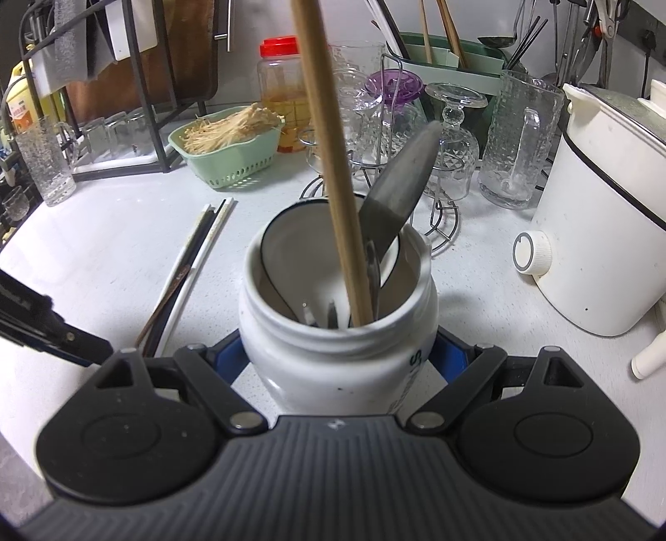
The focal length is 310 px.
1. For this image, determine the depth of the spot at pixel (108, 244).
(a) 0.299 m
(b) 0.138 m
a
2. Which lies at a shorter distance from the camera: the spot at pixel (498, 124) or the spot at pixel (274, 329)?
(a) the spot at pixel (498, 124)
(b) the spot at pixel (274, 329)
b
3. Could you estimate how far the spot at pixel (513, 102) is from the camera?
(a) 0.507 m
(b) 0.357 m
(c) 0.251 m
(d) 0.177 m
c
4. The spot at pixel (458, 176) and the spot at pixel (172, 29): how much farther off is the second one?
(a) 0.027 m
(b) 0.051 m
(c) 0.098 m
b
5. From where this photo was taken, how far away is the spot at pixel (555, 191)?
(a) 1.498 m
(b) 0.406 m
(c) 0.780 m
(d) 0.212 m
d
